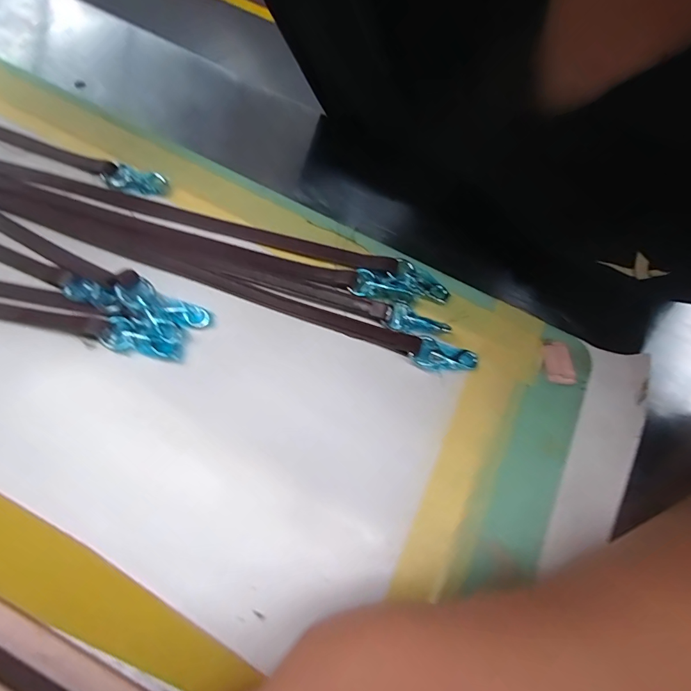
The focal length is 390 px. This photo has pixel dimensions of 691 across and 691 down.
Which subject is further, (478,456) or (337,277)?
(337,277)

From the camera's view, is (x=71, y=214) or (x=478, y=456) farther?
(x=71, y=214)

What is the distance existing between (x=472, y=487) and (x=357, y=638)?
112 mm

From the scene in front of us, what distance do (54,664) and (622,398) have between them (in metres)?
0.380

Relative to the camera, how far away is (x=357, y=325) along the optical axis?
11.12 inches

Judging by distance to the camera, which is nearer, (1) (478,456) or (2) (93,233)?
(1) (478,456)

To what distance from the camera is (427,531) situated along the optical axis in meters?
0.242

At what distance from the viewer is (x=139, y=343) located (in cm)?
26.0

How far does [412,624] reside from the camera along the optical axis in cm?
20.1

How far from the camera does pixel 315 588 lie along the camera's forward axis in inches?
8.88

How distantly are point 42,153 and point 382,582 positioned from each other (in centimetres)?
40.5

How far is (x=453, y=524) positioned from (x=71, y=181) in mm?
379

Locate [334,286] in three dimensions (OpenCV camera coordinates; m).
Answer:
(-0.008, -0.044, 0.289)

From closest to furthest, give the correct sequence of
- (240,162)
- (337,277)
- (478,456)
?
(478,456), (337,277), (240,162)

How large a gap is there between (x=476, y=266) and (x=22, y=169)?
0.403m

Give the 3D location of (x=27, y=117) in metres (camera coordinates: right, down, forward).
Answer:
(-0.265, -0.190, 0.323)

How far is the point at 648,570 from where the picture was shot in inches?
8.71

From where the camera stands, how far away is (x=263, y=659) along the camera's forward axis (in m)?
0.204

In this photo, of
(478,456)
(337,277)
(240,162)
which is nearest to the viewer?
(478,456)

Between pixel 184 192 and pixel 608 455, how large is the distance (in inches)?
14.63

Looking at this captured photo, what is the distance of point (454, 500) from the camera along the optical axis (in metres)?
0.252

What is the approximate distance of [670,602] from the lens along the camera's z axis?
204 mm

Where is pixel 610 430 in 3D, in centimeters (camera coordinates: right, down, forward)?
(18.8, 6.1, 27.4)
